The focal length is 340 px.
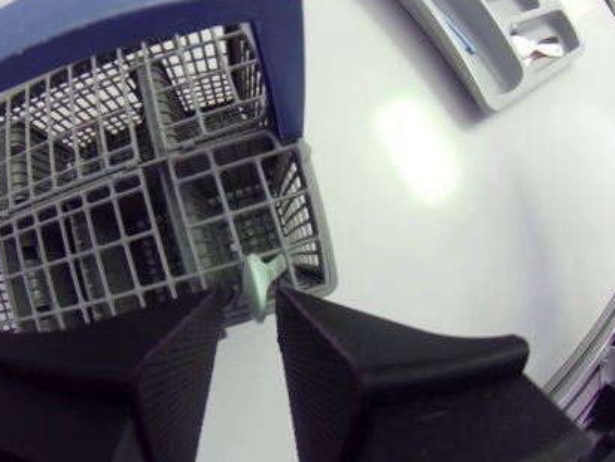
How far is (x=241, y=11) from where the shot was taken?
0.051 m

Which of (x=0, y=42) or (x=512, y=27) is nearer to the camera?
(x=0, y=42)

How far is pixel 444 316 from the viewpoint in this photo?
0.268 m

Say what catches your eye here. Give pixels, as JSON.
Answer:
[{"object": "pale utensil", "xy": [259, 285]}]

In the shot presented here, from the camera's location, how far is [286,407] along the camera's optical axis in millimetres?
244

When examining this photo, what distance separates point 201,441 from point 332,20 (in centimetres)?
39.4

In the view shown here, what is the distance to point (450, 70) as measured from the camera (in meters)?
0.288

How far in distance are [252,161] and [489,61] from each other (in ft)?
1.027

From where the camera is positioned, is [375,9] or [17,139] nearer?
[17,139]

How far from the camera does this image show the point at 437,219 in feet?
0.894

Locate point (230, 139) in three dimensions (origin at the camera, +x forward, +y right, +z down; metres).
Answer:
(0.131, -0.031, -0.037)

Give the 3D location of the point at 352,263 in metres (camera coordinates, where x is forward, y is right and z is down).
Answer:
(0.259, 0.035, 0.025)

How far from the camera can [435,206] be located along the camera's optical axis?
0.896ft

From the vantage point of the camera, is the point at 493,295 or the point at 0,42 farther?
the point at 493,295

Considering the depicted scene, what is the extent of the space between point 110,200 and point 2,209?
0.068 m

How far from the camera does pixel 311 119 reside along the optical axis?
0.264 m

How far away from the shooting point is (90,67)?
0.422ft

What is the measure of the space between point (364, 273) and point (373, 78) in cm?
16.7
